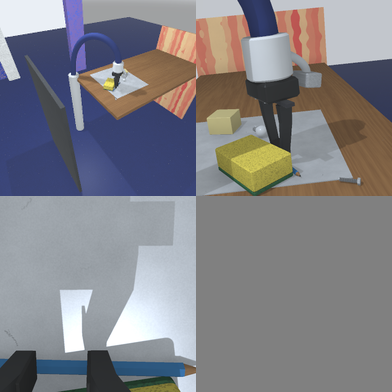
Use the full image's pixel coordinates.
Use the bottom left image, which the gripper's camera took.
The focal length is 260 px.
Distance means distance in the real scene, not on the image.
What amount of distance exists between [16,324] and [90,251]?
50 mm

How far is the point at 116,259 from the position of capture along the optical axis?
0.402 ft

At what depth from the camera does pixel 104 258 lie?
0.401ft

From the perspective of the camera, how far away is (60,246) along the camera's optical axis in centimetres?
12.1

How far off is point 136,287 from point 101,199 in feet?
0.144

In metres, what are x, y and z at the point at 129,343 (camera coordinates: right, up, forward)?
(0.016, -0.024, 0.130)

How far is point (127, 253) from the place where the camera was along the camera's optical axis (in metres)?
0.122

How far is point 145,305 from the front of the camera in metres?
0.127

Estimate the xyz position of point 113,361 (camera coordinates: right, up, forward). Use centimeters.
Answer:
(0.8, -3.4, 13.1)

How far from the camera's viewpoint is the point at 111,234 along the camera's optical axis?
12.1 cm

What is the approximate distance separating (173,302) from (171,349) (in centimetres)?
2.4

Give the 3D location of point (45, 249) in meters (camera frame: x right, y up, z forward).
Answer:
(-0.024, 0.020, 0.121)

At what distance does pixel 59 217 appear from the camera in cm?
11.8

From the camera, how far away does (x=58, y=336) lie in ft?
0.421

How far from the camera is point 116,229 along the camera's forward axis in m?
0.120

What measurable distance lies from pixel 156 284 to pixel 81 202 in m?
0.052
